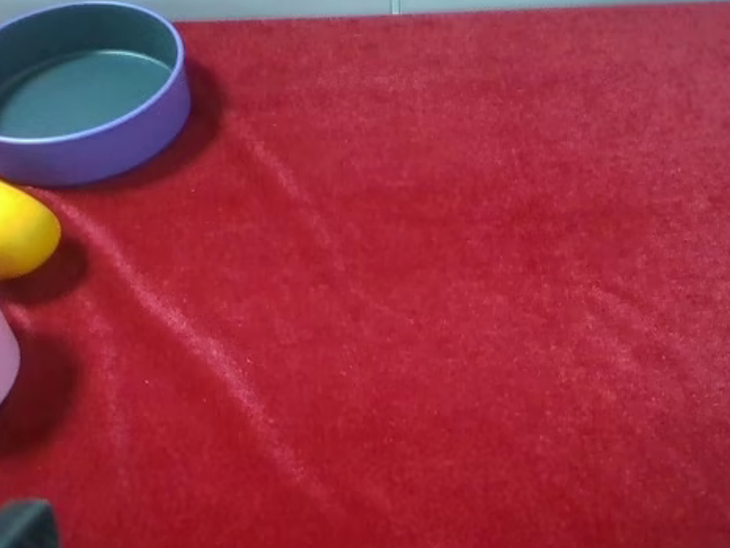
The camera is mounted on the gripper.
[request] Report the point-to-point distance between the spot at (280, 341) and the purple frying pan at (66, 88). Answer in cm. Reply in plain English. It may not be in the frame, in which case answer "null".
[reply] Straight line: 26.7 cm.
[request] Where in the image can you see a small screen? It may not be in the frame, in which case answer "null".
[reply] null
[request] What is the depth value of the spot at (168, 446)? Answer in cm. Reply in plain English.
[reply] Around 43.9 cm.
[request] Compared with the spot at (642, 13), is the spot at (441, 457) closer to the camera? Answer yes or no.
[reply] yes
